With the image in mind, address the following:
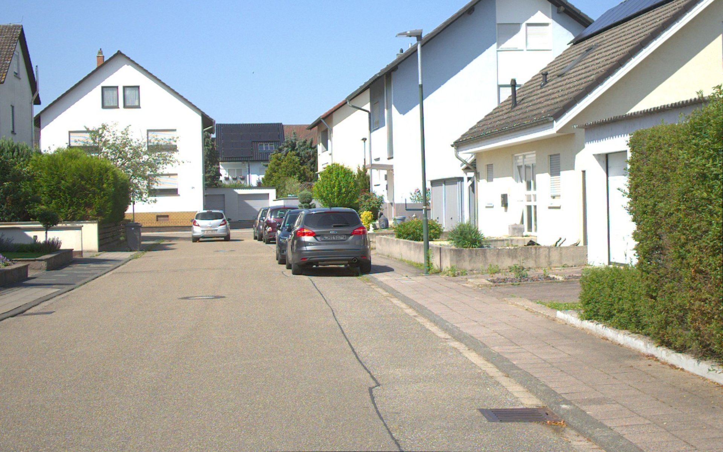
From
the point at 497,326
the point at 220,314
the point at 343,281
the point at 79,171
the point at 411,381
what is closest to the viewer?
the point at 411,381

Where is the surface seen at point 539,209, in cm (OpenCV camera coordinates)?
(486, -32, 3477)

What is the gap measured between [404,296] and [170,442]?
1316 cm

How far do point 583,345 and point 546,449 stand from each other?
525 centimetres

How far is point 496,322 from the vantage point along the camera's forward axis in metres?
16.1

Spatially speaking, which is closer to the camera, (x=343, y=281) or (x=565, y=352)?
(x=565, y=352)

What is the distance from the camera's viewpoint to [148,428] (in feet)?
29.6

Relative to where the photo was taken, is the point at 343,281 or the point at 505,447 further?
the point at 343,281

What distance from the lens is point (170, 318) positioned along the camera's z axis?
1761 cm

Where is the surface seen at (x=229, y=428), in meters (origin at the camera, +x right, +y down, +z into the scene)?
(-0.89, 1.41, 8.85)

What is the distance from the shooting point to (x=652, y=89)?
29.5 meters

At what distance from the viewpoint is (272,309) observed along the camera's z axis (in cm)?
1872

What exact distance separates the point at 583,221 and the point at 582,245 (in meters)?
2.20

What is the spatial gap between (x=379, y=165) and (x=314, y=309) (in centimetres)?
5026

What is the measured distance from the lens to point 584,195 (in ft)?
97.6

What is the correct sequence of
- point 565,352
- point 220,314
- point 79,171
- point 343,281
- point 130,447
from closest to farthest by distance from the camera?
point 130,447 → point 565,352 → point 220,314 → point 343,281 → point 79,171

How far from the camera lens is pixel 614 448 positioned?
26.5 ft

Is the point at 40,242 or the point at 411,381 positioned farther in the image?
the point at 40,242

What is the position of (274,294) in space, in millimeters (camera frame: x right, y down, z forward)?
(-1440, 1239, 22008)

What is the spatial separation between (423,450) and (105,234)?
4045cm

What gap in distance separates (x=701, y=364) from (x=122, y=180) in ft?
127

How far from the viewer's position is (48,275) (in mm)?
29139

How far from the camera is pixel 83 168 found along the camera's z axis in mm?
46895
